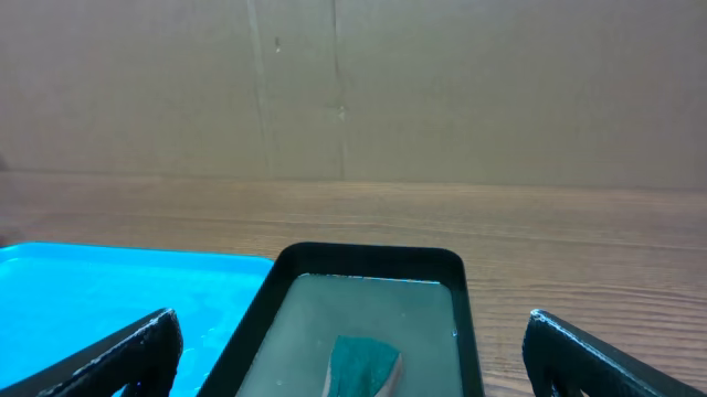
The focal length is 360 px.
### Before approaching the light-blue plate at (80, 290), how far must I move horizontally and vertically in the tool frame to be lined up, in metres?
It's 0.310 metres left and 0.194 metres down in the gripper's frame.

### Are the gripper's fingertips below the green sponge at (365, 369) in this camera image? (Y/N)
N.

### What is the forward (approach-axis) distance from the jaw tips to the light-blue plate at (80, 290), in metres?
That'd be 0.250 metres.

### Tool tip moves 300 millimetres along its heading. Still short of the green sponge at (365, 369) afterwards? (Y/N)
N

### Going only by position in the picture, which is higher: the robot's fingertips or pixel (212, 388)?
In the picture, the robot's fingertips appear higher than pixel (212, 388).

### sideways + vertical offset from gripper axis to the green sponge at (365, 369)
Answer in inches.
To line the gripper up with the green sponge at (365, 369) in its own frame, it should move 0.4 inches right and 6.0 inches down.

